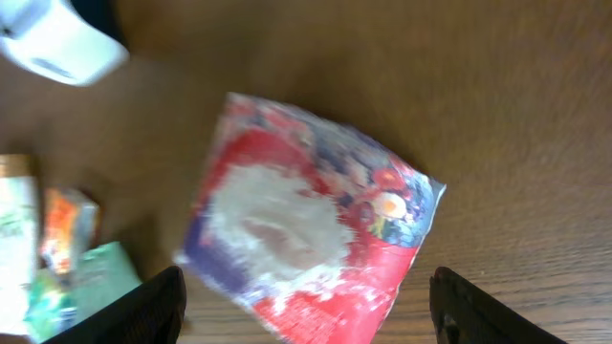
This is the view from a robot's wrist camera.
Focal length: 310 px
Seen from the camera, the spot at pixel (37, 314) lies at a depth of 30.5 cm.
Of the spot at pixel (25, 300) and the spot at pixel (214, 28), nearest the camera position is the spot at pixel (214, 28).
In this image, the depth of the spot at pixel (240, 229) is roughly 17.4 cm.
